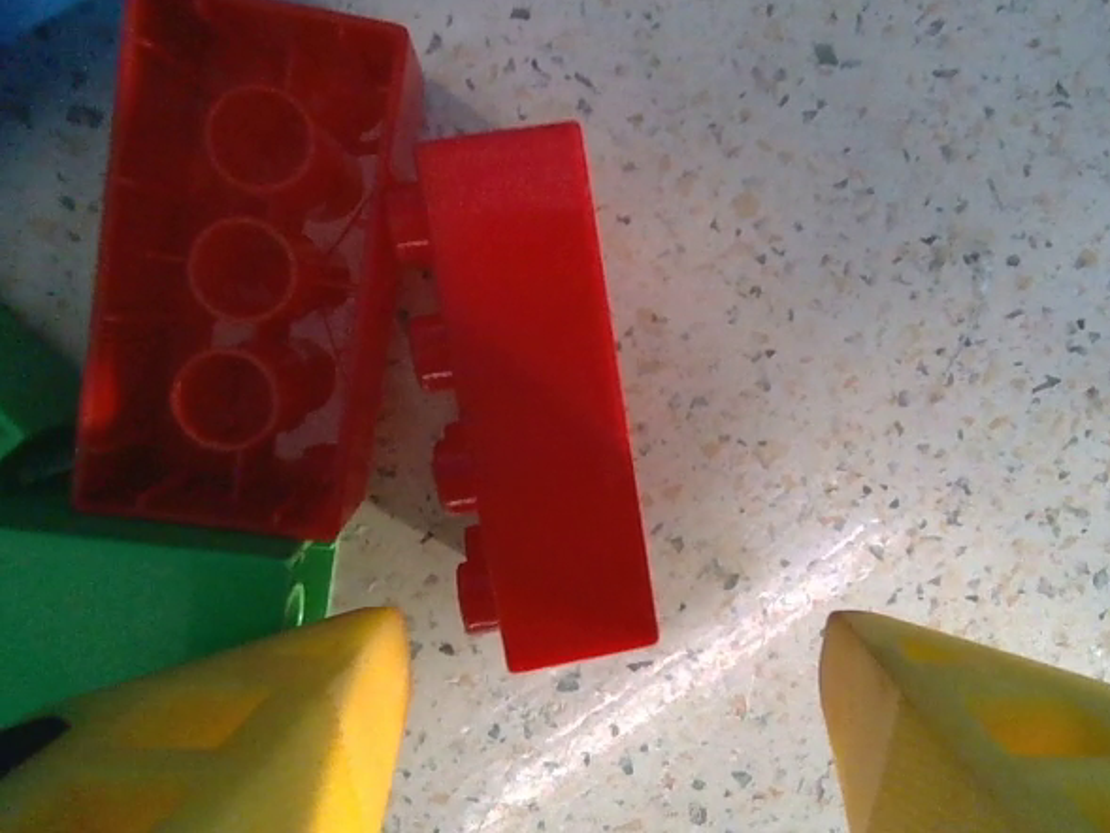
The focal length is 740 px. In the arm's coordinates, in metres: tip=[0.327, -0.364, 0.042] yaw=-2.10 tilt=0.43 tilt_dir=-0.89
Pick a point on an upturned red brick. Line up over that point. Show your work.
Upturned red brick: pixel (236, 268)
Where the gripper would land: (612, 649)
Gap right in the picture ≈ -0.045 m
Gap up in the picture ≈ 0.048 m
Picture right, in the arm's axes = (cos(yaw), sin(yaw)) = (cos(-2.10), sin(-2.10)) = (-0.505, -0.863)
Picture up, in the arm's axes = (-sin(yaw), cos(yaw)) = (0.863, -0.505)
Move = gap right × picture right + gap up × picture up = -0.045 × (-0.505, -0.863) + 0.048 × (0.863, -0.505) = (0.064, 0.015) m
Target = tip + move = (0.327, -0.364) + (0.064, 0.015) = (0.391, -0.349) m
Length of the move = √(0.064² + 0.015²) = 0.066 m
Lined up to begin with (within 0.02 m)? 0.066 ≥ 0.02, so no
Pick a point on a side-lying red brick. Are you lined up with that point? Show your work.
Side-lying red brick: pixel (530, 383)
Where the gripper would land: (612, 649)
Gap right in the picture ≈ -0.010 m
Gap up in the picture ≈ 0.035 m
Picture right, in the arm's axes = (cos(yaw), sin(yaw)) = (cos(-2.10), sin(-2.10)) = (-0.505, -0.863)
Picture up, in the arm's axes = (-sin(yaw), cos(yaw)) = (0.863, -0.505)
Move = gap right × picture right + gap up × picture up = -0.010 × (-0.505, -0.863) + 0.035 × (0.863, -0.505) = (0.035, -0.009) m
Target = tip + move = (0.327, -0.364) + (0.035, -0.009) = (0.362, -0.373) m
Length of the move = √(0.035² + (-0.009)²) = 0.036 m
Lined up (within 0.02 m)? 0.036 ≥ 0.02, so no
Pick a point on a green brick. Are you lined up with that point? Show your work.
Green brick: pixel (132, 596)
Where the gripper would land: (612, 649)
Gap right in the picture ≈ -0.055 m
Gap up in the picture ≈ 0.011 m
Picture right, in the arm's axes = (cos(yaw), sin(yaw)) = (cos(-2.10), sin(-2.10)) = (-0.505, -0.863)
Picture up, in the arm's axes = (-sin(yaw), cos(yaw)) = (0.863, -0.505)
Move = gap right × picture right + gap up × picture up = -0.055 × (-0.505, -0.863) + 0.011 × (0.863, -0.505) = (0.037, 0.042) m
Target = tip + move = (0.327, -0.364) + (0.037, 0.042) = (0.364, -0.322) m
Length of the move = √(0.037² + 0.042²) = 0.056 m
Lined up (within 0.02 m)? 0.056 ≥ 0.02, so no
